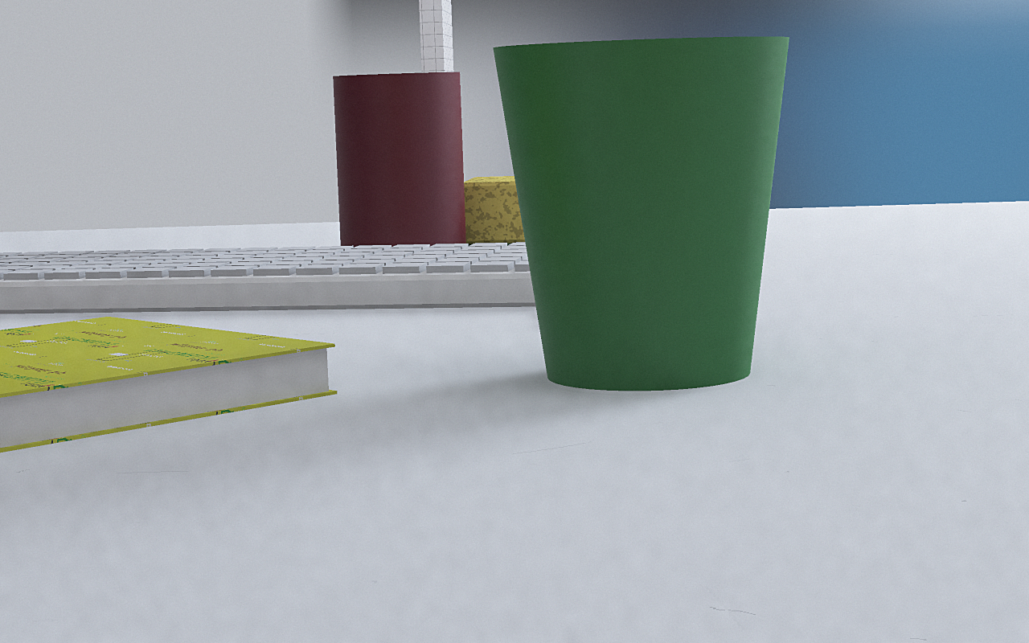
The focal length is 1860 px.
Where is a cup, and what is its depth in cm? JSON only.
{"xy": [645, 202], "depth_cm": 53.5}
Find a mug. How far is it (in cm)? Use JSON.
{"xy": [399, 158], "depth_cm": 95.9}
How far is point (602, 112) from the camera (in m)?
0.531
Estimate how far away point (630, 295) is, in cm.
54.3
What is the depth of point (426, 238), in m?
0.968
